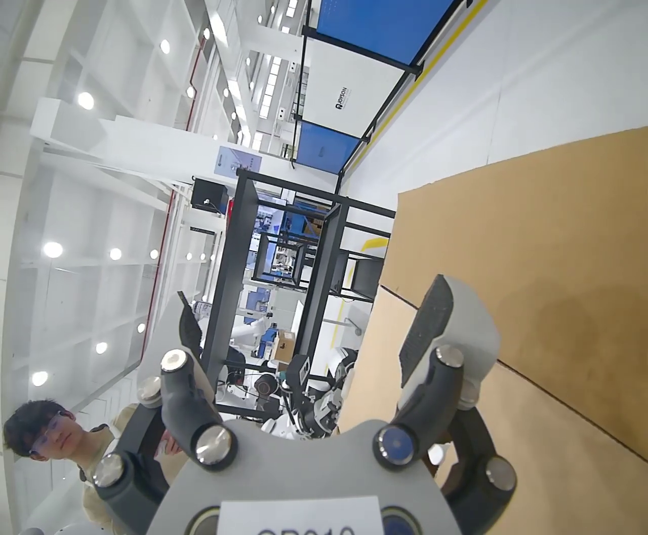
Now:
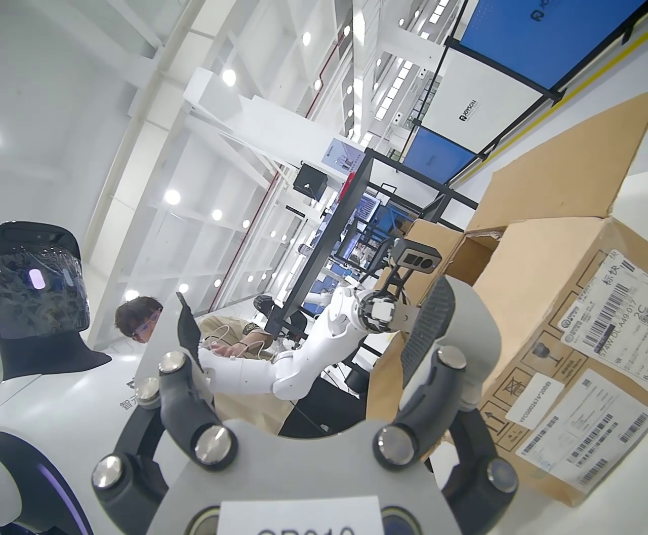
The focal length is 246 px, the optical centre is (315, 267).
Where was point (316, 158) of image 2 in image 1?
[207, 171]
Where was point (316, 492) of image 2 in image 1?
on the gripper
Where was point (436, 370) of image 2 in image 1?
on the gripper
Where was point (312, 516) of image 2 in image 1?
on the gripper
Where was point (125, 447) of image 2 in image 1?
on the gripper
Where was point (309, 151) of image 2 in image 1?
[198, 165]
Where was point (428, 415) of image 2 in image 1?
on the gripper
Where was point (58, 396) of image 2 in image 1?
out of view
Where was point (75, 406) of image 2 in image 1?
out of view
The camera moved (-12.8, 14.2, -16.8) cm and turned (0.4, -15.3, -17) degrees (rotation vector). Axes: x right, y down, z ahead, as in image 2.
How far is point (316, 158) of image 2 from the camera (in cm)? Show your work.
In image 1: (207, 171)
Lens distortion: small
Corrected for the turn = (207, 171) rotated by (-0.4, 15.3, 17) degrees = (308, 162)
Parallax in x = 308 - 316 = -8 px, too small to triangulate
Depth by eye ≈ 370.9 cm
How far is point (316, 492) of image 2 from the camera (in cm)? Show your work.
In image 1: it moves with the camera, so can't triangulate
Depth by eye ≈ 5.2 cm
